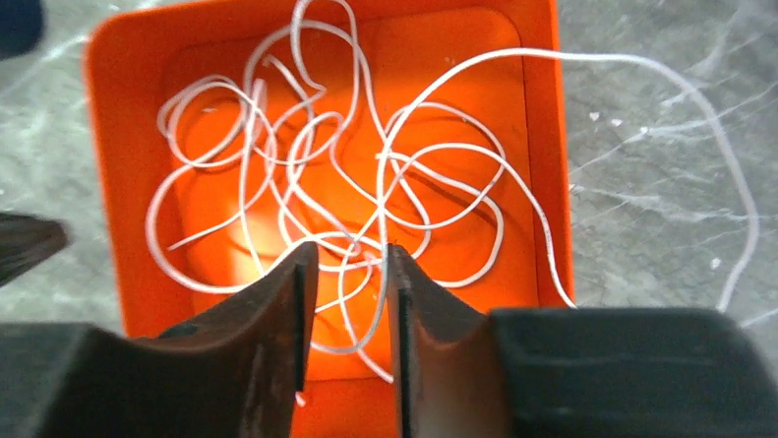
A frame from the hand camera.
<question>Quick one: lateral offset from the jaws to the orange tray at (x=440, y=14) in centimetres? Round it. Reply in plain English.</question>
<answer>Probably 4 cm right.</answer>
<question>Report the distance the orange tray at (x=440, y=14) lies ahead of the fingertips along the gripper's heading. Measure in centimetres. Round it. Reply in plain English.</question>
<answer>12 cm ahead.</answer>
